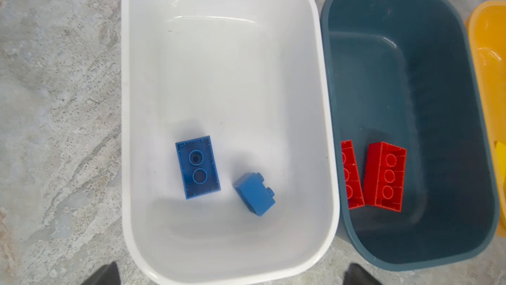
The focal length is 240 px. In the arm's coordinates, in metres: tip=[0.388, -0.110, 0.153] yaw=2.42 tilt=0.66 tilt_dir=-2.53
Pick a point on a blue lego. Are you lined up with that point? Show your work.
Blue lego: at (195, 151)
Going straight down, the gripper lands at: (202, 224)
Error right in the picture ≈ -0.009 m
Error up in the picture ≈ 0.062 m
Picture right, in the arm's axes = (cos(yaw), sin(yaw)) = (cos(2.42), sin(2.42)) = (-0.751, 0.661)
Picture up, in the arm's axes = (-sin(yaw), cos(yaw)) = (-0.661, -0.751)
Move = error right · picture right + error up · picture up = -0.009 · (-0.751, 0.661) + 0.062 · (-0.661, -0.751) = (-0.034, -0.053) m
Target = tip + move = (0.388, -0.110) + (-0.034, -0.053) = (0.354, -0.163) m
Length of the move = √((-0.034)² + (-0.053)²) = 0.063 m
Lined up (within 0.02 m)? 0.063 ≥ 0.02, so no
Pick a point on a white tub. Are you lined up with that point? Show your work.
White tub: at (223, 66)
Going straight down, the gripper lands at: (202, 224)
Error right in the picture ≈ 0.020 m
Error up in the picture ≈ 0.150 m
Picture right, in the arm's axes = (cos(yaw), sin(yaw)) = (cos(2.42), sin(2.42)) = (-0.751, 0.661)
Picture up, in the arm's axes = (-sin(yaw), cos(yaw)) = (-0.661, -0.751)
Move = error right · picture right + error up · picture up = 0.020 · (-0.751, 0.661) + 0.150 · (-0.661, -0.751) = (-0.114, -0.099) m
Target = tip + move = (0.388, -0.110) + (-0.114, -0.099) = (0.274, -0.209) m
Length of the move = √((-0.114)² + (-0.099)²) = 0.151 m
Lined up (within 0.02 m)? 0.151 ≥ 0.02, so no
